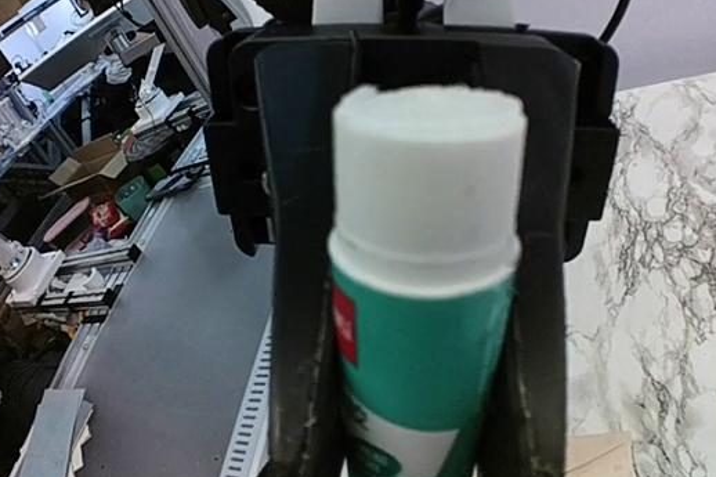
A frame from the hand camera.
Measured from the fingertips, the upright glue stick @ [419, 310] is 6.5 centimetres away.
